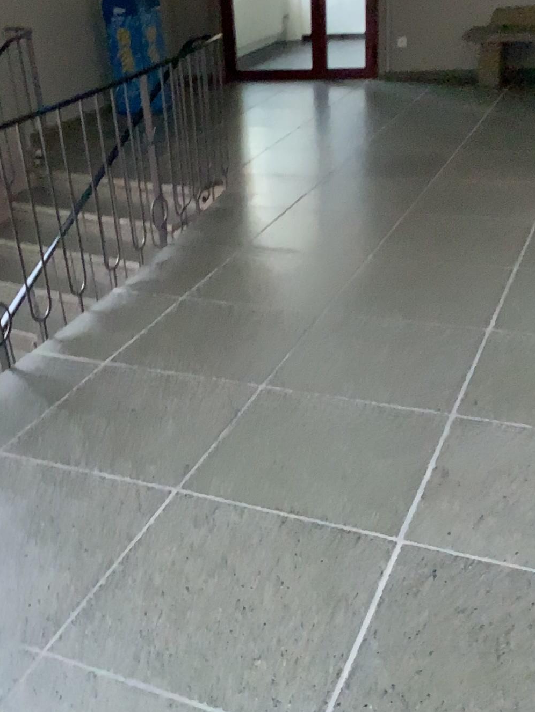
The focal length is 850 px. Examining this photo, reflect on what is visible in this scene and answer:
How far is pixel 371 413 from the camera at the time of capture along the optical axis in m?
2.89

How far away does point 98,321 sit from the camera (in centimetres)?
370

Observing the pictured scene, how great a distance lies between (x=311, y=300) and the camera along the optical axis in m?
3.74

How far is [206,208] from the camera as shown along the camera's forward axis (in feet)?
16.0

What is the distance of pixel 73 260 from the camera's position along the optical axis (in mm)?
4453

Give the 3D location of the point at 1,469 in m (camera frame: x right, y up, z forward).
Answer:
(-0.86, -0.37, 2.71)

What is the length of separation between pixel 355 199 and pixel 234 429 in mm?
2402

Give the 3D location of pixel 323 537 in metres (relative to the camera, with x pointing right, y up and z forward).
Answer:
(0.15, -0.49, 2.33)

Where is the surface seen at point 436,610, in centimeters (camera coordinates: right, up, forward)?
(40, -61, 207)

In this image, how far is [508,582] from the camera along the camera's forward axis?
7.01ft

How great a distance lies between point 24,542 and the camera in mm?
2384

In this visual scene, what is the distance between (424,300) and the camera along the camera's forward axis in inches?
144

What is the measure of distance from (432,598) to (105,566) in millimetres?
849

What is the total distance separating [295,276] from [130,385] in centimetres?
115

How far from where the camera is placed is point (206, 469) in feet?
8.69

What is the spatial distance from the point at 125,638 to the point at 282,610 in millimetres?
384
